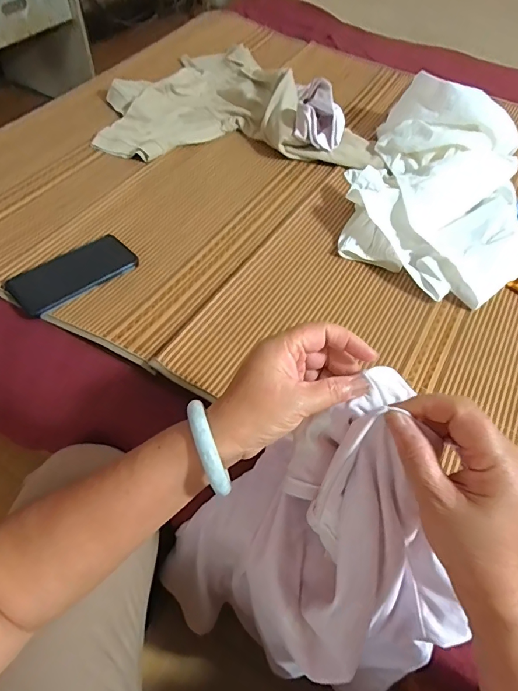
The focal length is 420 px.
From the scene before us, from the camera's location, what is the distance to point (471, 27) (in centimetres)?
116.0

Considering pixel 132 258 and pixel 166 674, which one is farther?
pixel 166 674

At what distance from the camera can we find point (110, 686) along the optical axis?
38.8cm

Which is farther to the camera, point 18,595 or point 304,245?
point 304,245

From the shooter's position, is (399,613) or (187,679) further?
(187,679)

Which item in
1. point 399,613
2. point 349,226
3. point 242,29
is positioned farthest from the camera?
point 242,29

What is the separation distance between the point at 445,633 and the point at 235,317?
0.384 m

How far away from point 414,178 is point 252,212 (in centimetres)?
25.4

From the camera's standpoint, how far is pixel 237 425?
296 millimetres

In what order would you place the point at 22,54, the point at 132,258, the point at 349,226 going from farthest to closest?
the point at 22,54 > the point at 349,226 > the point at 132,258

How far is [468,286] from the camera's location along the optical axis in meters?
0.561

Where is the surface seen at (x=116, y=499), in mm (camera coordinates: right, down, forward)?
(-103, 112, 306)

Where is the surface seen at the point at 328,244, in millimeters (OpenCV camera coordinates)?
(106, -153, 642)

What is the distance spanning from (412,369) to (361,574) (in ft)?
0.870

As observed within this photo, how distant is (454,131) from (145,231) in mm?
524

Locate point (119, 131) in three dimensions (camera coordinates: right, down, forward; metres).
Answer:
(-0.252, -0.385, 0.758)

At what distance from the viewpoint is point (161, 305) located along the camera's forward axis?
545mm

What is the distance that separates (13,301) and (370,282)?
18.79 inches

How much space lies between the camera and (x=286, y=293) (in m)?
0.587

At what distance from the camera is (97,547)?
308mm

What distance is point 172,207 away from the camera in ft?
2.212

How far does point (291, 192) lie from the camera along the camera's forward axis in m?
0.709

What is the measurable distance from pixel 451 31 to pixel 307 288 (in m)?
1.091
